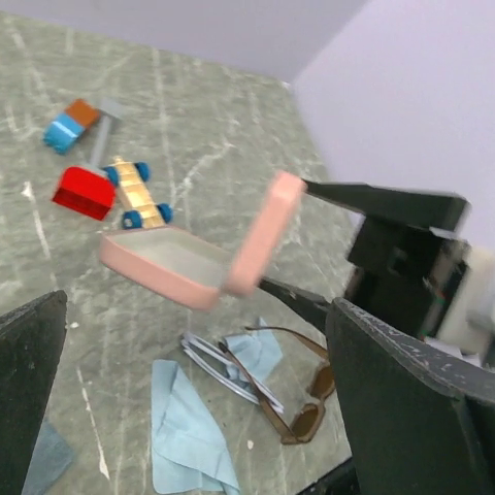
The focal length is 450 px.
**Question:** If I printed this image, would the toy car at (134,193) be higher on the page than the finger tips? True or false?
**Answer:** True.

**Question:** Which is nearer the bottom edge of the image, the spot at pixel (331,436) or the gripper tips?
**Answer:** The spot at pixel (331,436).

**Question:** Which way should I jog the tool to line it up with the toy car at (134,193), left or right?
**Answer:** Left.

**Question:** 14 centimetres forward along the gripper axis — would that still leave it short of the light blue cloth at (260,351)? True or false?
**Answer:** True.

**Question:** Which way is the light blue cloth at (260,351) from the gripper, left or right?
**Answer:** Right.

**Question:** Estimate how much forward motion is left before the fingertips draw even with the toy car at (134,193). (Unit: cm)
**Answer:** About 33 centimetres.

